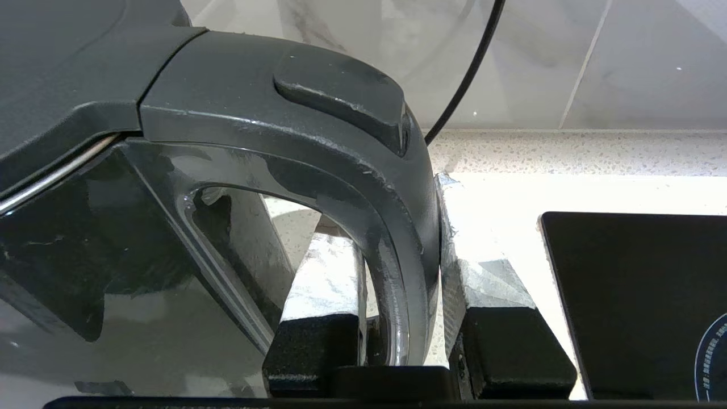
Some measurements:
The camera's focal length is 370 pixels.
The surface at x=525, y=121 is how far from the camera, in centimetres?
Answer: ~34.3 centimeters
distance from camera to the surface at x=530, y=162, in centimetres?
Answer: ~35.7 centimeters
I want to know how far the surface at x=464, y=54 is from the camera. Measure in centimetres.
Answer: ~29.8 centimeters
Q: distance between the surface at x=525, y=121 and the surface at x=623, y=362, in centimetres?
Answer: ~21.0 centimeters
Is the surface at x=623, y=362 more remote from the camera than the surface at x=671, y=194?
Answer: no
What depth would a depth sensor at the camera report for the surface at x=656, y=332, in centimetres?
Answer: ~26.0 centimeters
